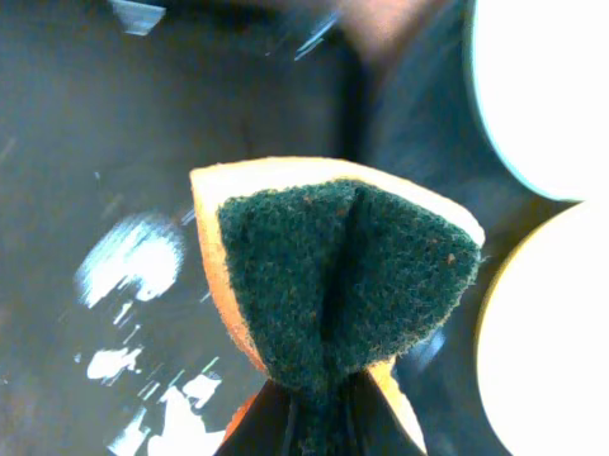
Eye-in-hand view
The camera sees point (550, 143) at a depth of 24.3 centimetres.
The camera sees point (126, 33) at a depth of 18.1 centimetres.
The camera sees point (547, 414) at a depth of 26.7 centimetres.
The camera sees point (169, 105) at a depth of 18.8 centimetres.
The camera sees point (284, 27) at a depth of 19.7 centimetres.
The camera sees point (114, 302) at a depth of 19.4 centimetres.
